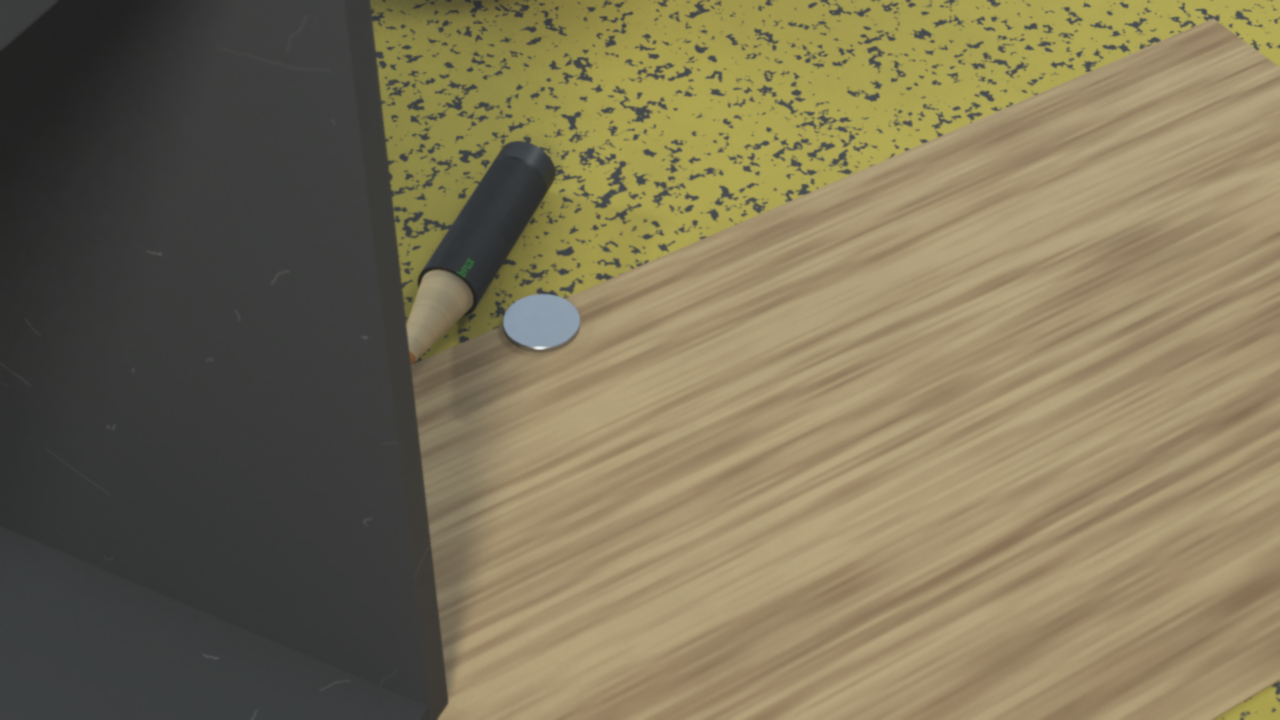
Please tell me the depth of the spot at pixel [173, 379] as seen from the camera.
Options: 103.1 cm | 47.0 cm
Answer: 47.0 cm
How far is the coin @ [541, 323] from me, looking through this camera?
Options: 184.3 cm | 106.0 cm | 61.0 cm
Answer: 61.0 cm
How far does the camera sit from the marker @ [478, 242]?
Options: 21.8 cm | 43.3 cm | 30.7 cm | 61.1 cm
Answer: 61.1 cm
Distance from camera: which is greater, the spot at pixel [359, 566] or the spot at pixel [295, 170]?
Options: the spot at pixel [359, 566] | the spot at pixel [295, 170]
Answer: the spot at pixel [359, 566]
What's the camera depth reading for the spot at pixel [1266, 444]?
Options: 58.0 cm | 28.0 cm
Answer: 58.0 cm
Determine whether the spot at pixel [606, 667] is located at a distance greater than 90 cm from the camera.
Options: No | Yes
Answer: No
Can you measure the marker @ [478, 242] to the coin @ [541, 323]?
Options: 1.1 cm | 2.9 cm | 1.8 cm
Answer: 2.9 cm
